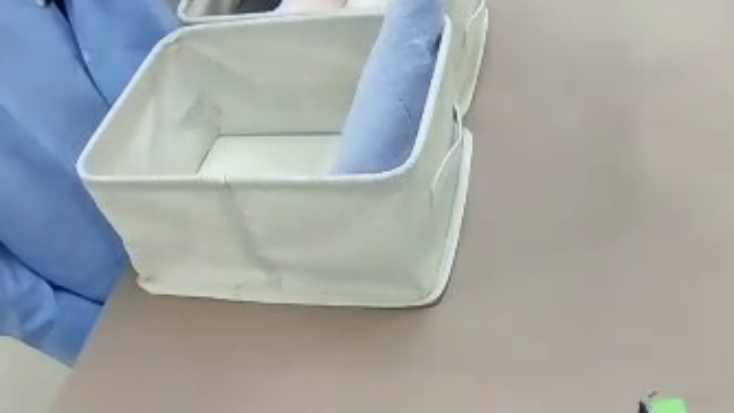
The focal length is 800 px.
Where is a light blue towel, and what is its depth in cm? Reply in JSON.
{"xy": [392, 91], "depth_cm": 62.9}
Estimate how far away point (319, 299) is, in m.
0.645
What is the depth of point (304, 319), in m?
0.644
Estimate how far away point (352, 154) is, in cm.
63.3
